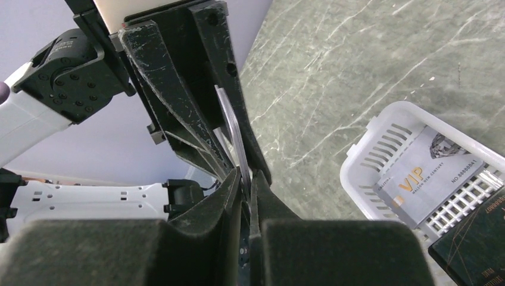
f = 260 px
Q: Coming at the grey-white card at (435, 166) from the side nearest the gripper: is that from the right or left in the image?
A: left
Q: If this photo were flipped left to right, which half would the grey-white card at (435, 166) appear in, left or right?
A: left
